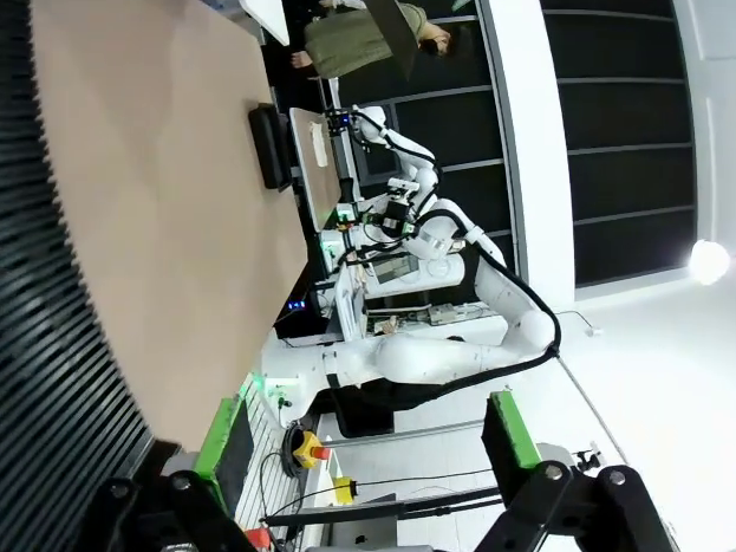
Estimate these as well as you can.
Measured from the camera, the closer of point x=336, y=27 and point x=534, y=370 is point x=336, y=27.
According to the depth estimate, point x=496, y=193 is 15.9 feet from the camera.
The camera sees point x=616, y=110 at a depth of 14.1 feet.
